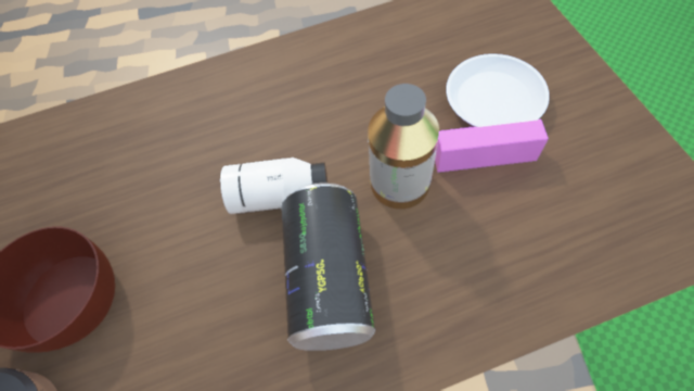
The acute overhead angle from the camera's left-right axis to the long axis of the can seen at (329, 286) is 84 degrees.
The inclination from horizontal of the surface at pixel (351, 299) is 36 degrees.
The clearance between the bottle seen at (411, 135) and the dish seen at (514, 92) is 61 mm.
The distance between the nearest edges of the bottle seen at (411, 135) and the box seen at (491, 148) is 10 mm.
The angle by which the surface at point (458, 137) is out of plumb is 90 degrees.
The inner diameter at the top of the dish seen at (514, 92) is 96 mm.
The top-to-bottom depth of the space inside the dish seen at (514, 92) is 12 mm.
